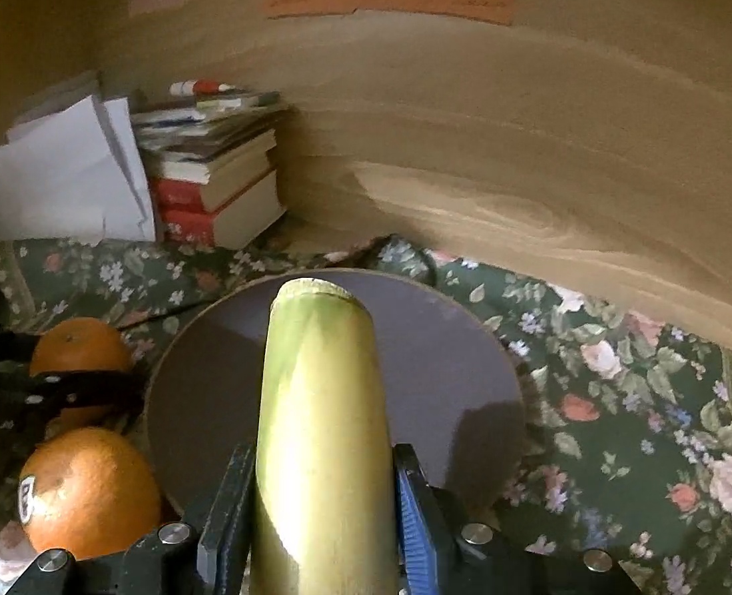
depth offset the floral cloth at (632, 421) relative to the sticker at (27, 499)	11 cm.
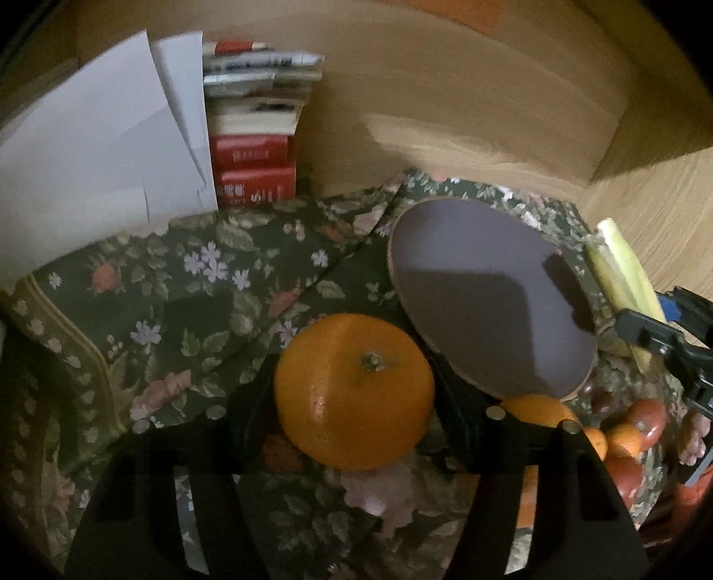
depth offset the round purple plate at (485, 295) relative to the spot at (391, 378)	10 cm.
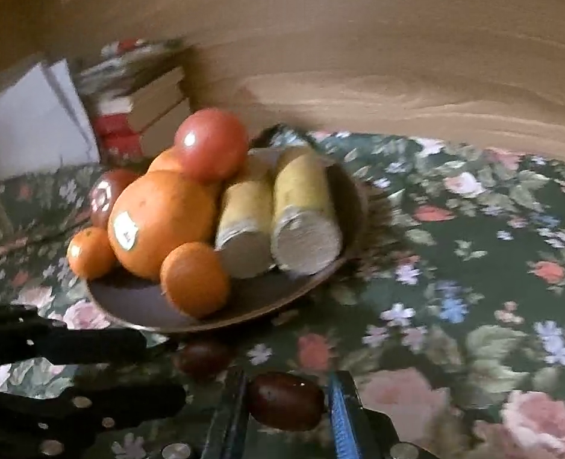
depth offset the dark brown round plate at (290, 294) relative to the small dark reddish-brown oval fruit at (285, 401)	7 cm.
